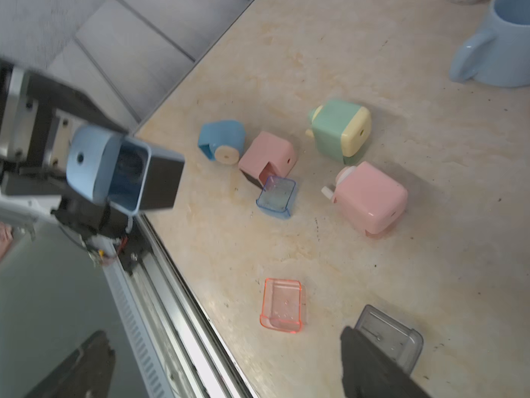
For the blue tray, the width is 5.8cm.
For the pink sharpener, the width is 7.8cm.
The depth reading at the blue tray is 43.8cm.
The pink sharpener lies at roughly 41.3cm from the camera.
